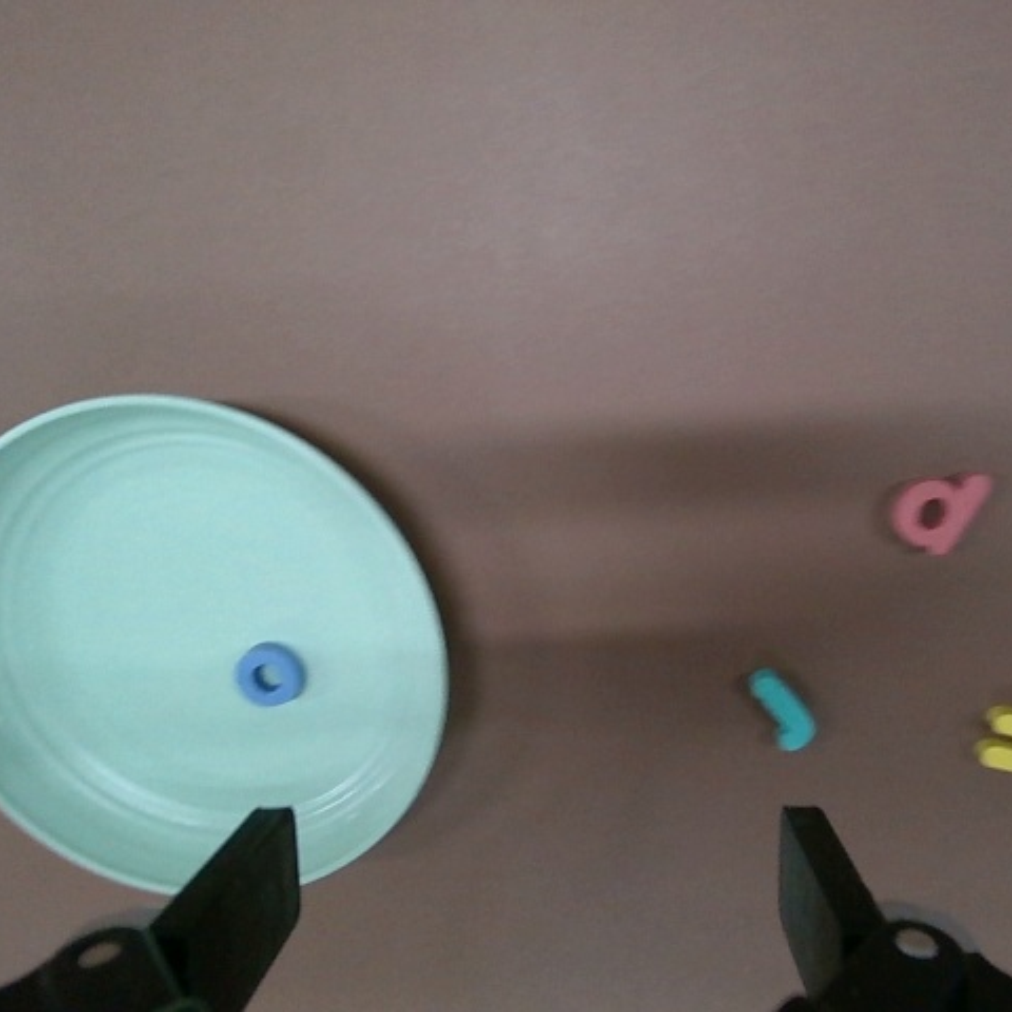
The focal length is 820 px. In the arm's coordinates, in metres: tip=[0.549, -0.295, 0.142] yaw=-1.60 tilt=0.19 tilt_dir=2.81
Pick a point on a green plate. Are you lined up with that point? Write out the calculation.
Green plate: at (125, 542)
Where the gripper would land: (587, 573)
Error right in the image ≈ -0.176 m
Error up in the image ≈ 0.015 m
Image right, in the arm's axes = (cos(yaw), sin(yaw)) = (cos(-1.60), sin(-1.60)) = (-0.029, -1.000)
Image up, in the arm's axes = (-sin(yaw), cos(yaw)) = (1.000, -0.029)
Move = error right × image right + error up × image up = -0.176 × (-0.029, -1.000) + 0.015 × (1.000, -0.029) = (0.020, 0.176) m
Goal = tip + move = (0.549, -0.295) + (0.020, 0.176) = (0.569, -0.119) m
Length of the move = √(0.020² + 0.176²) = 0.177 m
Lined up (within 0.02 m)? 0.177 ≥ 0.02, so no
